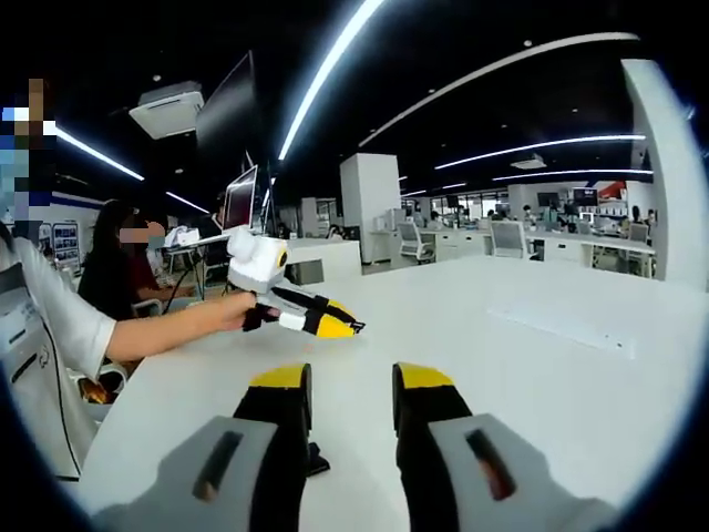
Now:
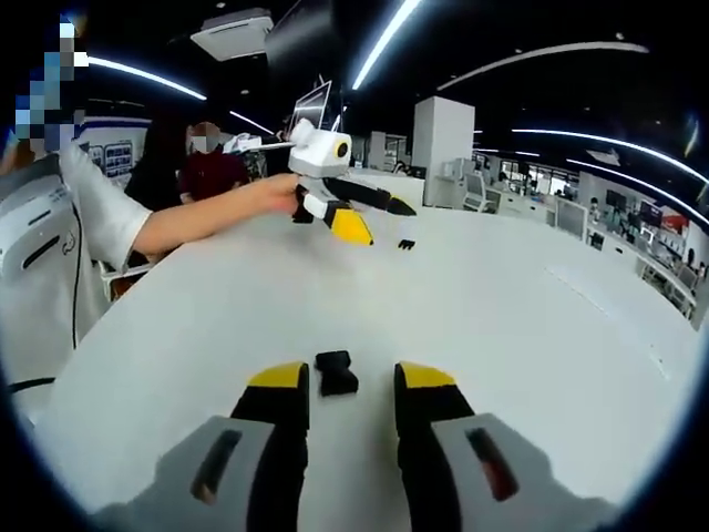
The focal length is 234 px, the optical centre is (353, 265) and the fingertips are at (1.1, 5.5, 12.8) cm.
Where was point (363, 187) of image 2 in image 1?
[304, 296]
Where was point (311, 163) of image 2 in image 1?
[258, 280]
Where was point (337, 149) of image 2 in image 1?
[279, 260]
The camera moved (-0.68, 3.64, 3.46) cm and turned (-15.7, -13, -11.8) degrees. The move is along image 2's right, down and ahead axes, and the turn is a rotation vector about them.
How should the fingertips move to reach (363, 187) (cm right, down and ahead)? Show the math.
Match in image 1: (304, 296)
Lens distortion: too large to triangulate
Depth ≈ 32.6 cm
Right of the camera ≈ 1.5 cm
Down from the camera ≈ -11.2 cm
Offset = (right, down, depth) - fingertips = (1.5, -11.2, 32.6) - (1.1, 5.5, 12.8) = (0.4, -16.7, 19.8) cm
Would closing now pinch that exact spot? no
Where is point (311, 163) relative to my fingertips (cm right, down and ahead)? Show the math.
Match in image 1: (258, 280)
Lens distortion: too large to triangulate
Depth ≈ 28.1 cm
Right of the camera ≈ -5.4 cm
Down from the camera ≈ -13.3 cm
Offset = (right, down, depth) - fingertips = (-5.4, -13.3, 28.1) - (1.1, 5.5, 12.8) = (-6.5, -18.8, 15.3) cm
Would closing now pinch that exact spot? no
